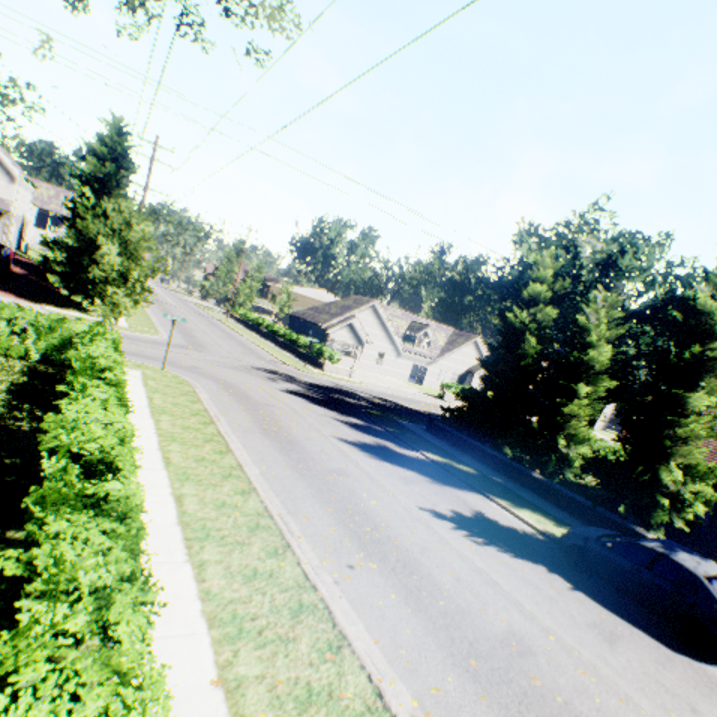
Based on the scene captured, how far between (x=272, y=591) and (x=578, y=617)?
21.9ft

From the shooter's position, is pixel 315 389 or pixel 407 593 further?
pixel 315 389

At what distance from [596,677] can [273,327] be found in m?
50.5

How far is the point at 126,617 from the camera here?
406cm

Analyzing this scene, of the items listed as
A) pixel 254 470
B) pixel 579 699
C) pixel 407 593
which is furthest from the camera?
pixel 254 470

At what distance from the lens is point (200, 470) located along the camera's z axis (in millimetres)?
11899

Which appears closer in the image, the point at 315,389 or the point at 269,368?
the point at 315,389

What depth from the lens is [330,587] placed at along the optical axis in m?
8.33

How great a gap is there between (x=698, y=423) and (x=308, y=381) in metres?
22.7

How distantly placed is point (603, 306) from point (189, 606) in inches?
781

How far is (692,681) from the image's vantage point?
8.06 m

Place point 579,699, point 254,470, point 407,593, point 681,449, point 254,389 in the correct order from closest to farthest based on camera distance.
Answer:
point 579,699 → point 407,593 → point 254,470 → point 681,449 → point 254,389

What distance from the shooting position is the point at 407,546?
10.8 metres

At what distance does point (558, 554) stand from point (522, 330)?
1243 centimetres

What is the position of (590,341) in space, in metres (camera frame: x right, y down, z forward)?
(9.88, -0.68, 19.77)

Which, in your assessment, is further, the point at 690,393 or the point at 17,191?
the point at 17,191

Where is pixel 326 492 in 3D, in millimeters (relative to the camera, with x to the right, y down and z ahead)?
(-859, 3717, 12936)

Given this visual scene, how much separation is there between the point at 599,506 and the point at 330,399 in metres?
15.6

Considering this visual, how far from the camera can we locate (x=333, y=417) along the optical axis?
2324 cm

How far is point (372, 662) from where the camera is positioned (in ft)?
21.7

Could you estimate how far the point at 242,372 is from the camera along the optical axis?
28489 millimetres

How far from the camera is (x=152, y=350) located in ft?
89.5

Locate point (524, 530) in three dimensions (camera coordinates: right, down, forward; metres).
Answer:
(5.25, 5.46, 14.30)
